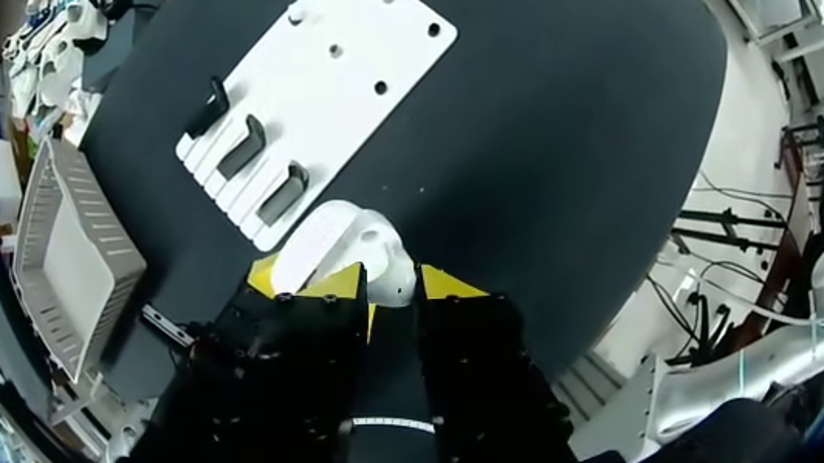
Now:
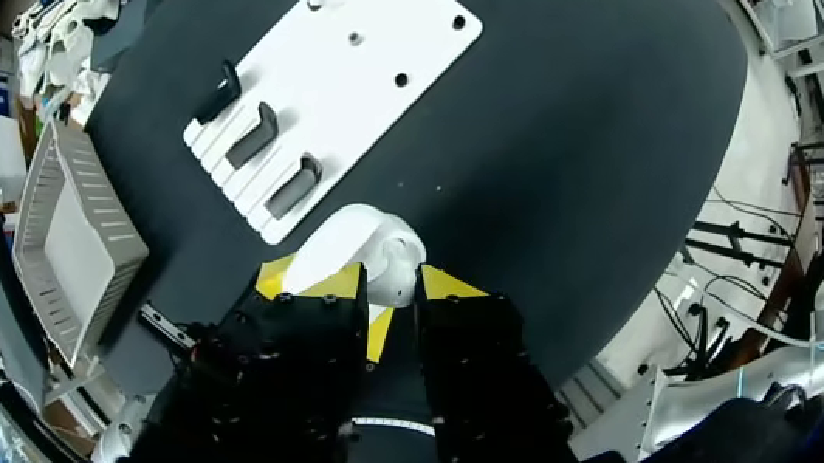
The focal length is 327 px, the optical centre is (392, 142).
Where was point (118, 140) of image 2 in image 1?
[112, 158]
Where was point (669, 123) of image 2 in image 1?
[649, 114]
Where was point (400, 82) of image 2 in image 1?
[379, 90]
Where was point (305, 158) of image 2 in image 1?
[292, 166]
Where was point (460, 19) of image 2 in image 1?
[435, 26]
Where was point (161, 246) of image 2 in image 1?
[159, 260]
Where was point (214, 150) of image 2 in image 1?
[206, 163]
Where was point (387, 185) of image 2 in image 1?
[373, 188]
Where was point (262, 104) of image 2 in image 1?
[250, 117]
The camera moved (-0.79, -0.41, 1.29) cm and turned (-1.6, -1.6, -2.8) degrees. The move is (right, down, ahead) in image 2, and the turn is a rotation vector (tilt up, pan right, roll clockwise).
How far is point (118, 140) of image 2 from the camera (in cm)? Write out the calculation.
Match in image 1: (112, 158)
Lens distortion: too large to triangulate
Depth by eye ≈ 32.2 cm
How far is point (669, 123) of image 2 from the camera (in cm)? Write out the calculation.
Match in image 1: (649, 114)
Lens distortion: too large to triangulate
Depth by eye ≈ 28.6 cm
